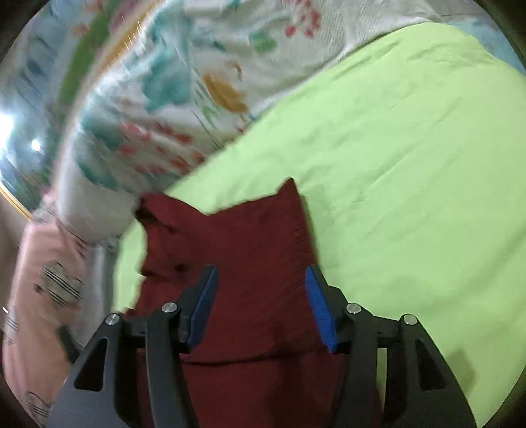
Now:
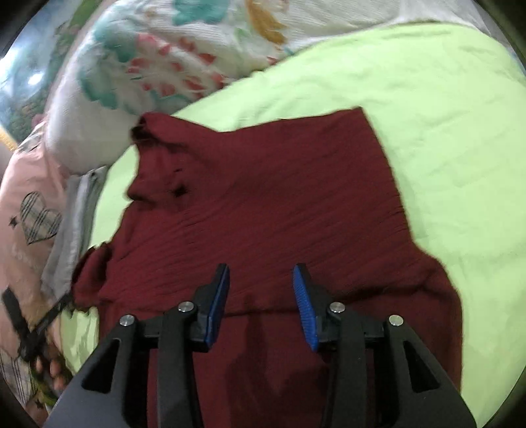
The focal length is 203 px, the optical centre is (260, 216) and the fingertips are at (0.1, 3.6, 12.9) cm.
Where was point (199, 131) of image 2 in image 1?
[189, 213]
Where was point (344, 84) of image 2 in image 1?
[296, 153]
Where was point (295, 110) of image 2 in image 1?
[258, 188]
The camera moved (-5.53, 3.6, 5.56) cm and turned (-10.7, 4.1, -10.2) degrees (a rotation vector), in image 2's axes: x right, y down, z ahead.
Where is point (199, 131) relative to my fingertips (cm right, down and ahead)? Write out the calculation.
Match in image 1: (189, 213)
Lens distortion: too large to triangulate
Depth ≈ 28.0 cm
Right of the camera ≈ -9.2 cm
Down from the camera ≈ -13.0 cm
From the fingertips = (right, down, depth) - fingertips = (-9.2, -13.0, 28.0) - (0.1, 3.6, 12.9) = (-9.3, -16.6, 15.1) cm
Would the fingertips close on that exact spot? no
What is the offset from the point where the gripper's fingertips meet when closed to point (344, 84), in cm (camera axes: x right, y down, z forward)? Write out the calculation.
Match in image 1: (296, 153)
Lens distortion: too large to triangulate
Depth ≈ 19.8 cm
Right of the camera ≈ 10.5 cm
Down from the camera ≈ -16.6 cm
From the fingertips = (right, down, depth) - fingertips = (10.5, -16.6, 19.8) - (0.1, 3.6, 12.9) = (10.4, -20.2, 6.9) cm
Would the fingertips close on that exact spot? no
